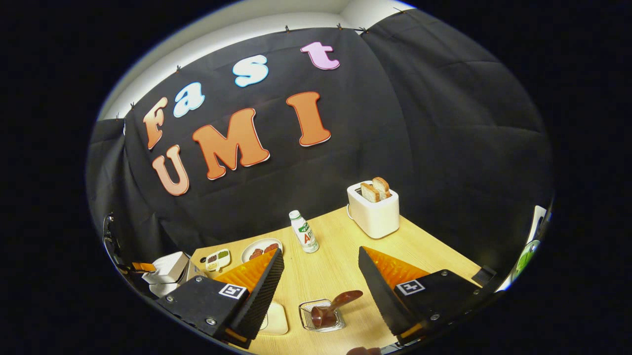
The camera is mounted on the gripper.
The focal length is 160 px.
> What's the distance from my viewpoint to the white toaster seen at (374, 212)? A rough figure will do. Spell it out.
Forty-two centimetres
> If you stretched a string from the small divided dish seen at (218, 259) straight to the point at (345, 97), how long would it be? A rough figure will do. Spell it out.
One hundred eleven centimetres
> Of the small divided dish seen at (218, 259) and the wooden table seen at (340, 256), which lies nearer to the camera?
The wooden table
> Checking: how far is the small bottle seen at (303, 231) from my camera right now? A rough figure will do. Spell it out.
Forty-seven centimetres
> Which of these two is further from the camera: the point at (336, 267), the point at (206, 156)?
The point at (206, 156)
